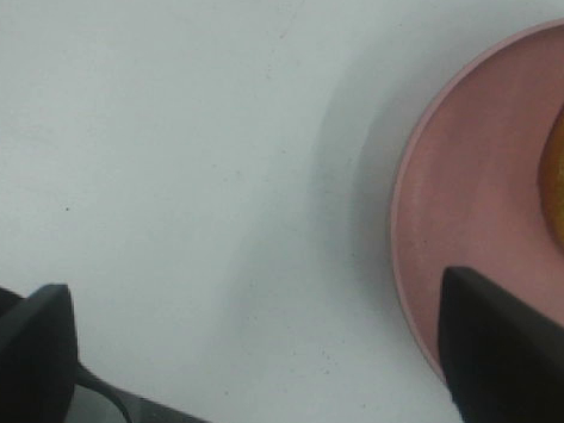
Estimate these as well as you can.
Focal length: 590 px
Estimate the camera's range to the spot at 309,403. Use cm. 30.7
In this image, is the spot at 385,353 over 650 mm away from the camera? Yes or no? no
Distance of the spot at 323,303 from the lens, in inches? 12.1
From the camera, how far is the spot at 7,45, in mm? 280
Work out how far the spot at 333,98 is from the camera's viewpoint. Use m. 0.304
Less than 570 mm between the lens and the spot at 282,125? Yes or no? yes
